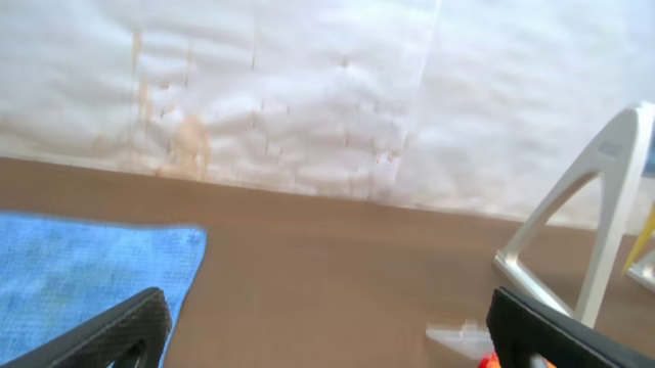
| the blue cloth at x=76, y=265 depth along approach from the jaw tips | 8 in |
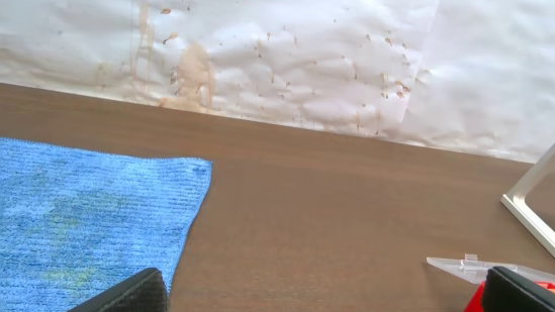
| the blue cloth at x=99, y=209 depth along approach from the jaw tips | 8 in |
